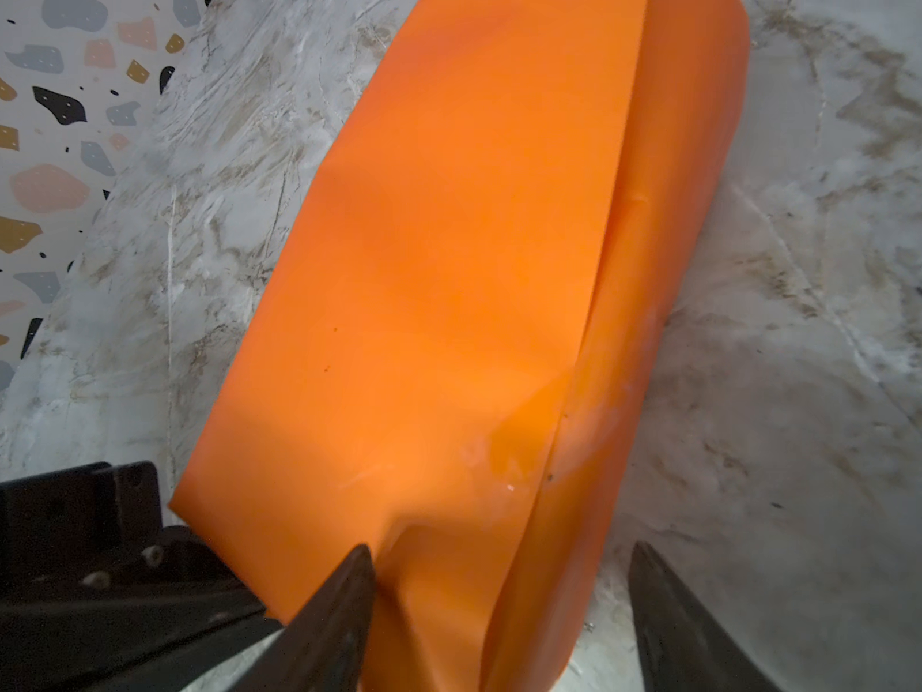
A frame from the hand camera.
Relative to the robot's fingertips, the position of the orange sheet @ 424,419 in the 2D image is higher.
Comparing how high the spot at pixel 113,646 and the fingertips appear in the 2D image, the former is lower.
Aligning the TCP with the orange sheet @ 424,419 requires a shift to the left.
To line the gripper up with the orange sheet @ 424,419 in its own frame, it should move 2.1 cm left and 2.8 cm up.
